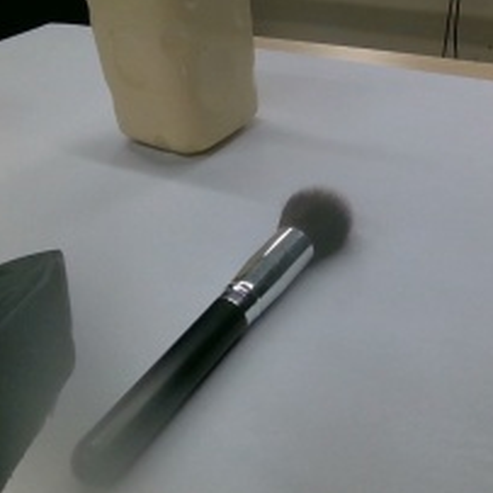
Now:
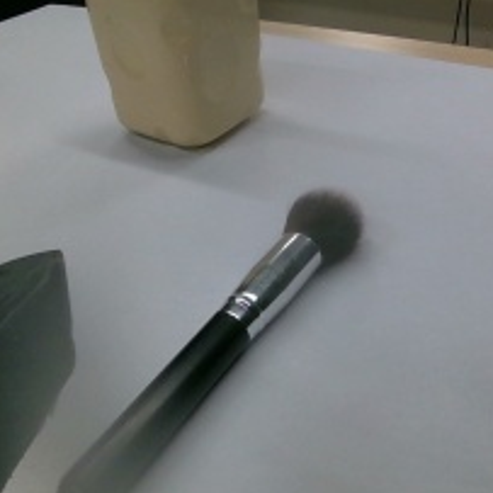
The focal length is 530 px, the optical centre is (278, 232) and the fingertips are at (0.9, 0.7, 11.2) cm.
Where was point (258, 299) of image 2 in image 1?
[255, 287]
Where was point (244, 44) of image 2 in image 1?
[239, 57]
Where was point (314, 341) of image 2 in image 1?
[308, 326]
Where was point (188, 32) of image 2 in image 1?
[186, 45]
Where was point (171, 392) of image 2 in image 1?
[173, 371]
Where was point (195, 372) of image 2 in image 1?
[196, 353]
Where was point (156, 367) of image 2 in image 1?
[159, 351]
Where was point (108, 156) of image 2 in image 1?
[109, 163]
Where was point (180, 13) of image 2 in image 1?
[179, 27]
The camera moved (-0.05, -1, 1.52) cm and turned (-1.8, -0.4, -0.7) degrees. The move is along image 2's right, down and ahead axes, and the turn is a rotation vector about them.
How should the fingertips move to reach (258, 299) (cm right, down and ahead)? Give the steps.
Same point in image 1: (255, 287)
Lens distortion: small
Corrected for the turn = (255, 287) rotated by (1.8, 0.4, 0.7) degrees = (258, 270)
Shift in y = 270 − 299 = -29 px
Pixels from centre = 270 − 232 = 38 px
Depth = (focal length × move down − pixels from centre × move ahead) ÷ shift = (530 × (-1) − 38 × 1.52) ÷ (-29) = (-530 − 57.76) ÷ (-29) = -587.76 ÷ (-29) = 20.3 cm
Right of the camera = (x − centre x) × depth ÷ focal length = (258 − 278) × 20.3 ÷ 530 = -0.8 cm
Down from the camera = (y − centre y) × depth ÷ focal length = (299 − 232) × 20.3 ÷ 530 = 2.6 cm
From the fingertips = (right, down, depth) − fingertips = (-0.8, 2.6, 20.3) − (0.9, 0.7, 11.2) = (-1.7, 1.9, 9.1) cm
Between the fingers? no
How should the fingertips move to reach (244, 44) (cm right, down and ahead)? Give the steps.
Same point in image 1: (239, 57)
Lens distortion: small
Corrected for the turn = (239, 57) rotated by (1.8, 0.4, 0.7) degrees = (245, 38)
Shift in y = 38 − 44 = -6 px, too small to triangulate
Estimated depth ≈ 31.9 cm
Right of the camera = (x − centre x) × depth ÷ focal length = (244 − 278) × 31.9 ÷ 530 = -2.0 cm
Down from the camera = (y − centre y) × depth ÷ focal length = (44 − 232) × 31.9 ÷ 530 = -11.3 cm
From the fingertips = (right, down, depth) − fingertips = (-2.0, -11.3, 31.9) − (0.9, 0.7, 11.2) = (-2.9, -12.0, 20.7) cm
Between the fingers? no
